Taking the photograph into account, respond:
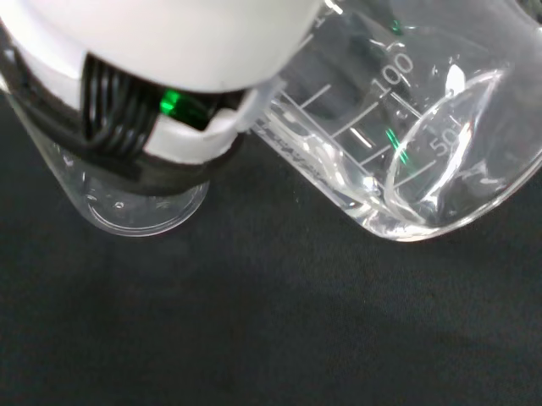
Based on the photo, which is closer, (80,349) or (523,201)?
(80,349)

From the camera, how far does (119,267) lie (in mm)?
224

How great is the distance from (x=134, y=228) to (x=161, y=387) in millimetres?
70

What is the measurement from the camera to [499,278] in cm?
23.1

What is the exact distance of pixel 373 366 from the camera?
0.689ft

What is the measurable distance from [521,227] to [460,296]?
4.9cm

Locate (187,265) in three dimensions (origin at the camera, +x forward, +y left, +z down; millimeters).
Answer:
(227, 38, 27)

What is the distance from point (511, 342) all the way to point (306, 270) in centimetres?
9.0

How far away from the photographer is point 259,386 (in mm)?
204

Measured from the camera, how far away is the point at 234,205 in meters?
0.242

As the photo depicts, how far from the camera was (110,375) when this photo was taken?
20.3 cm

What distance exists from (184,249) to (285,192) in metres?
0.055

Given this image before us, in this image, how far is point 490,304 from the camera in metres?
0.225

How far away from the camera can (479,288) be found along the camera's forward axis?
229 mm

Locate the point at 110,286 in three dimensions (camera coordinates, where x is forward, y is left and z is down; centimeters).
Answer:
(22.0, 6.9, 3.5)

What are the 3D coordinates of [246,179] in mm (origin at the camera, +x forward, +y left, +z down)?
(249, 13, -12)

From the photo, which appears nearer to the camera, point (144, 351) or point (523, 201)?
point (144, 351)

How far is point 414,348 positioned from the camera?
21.4 cm

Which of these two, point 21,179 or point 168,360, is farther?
point 21,179

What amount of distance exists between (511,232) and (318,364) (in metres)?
0.111

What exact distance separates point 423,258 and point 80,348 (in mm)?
150
